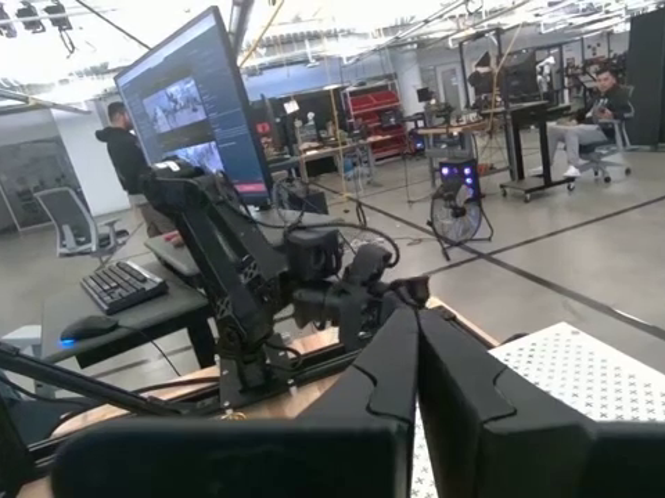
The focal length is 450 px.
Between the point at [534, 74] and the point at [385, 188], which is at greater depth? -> The point at [385, 188].
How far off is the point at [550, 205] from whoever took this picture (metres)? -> 4.29 m.
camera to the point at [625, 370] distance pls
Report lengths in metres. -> 0.39 m.
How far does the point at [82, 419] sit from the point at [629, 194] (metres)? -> 4.67 m.
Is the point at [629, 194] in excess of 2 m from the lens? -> Yep.
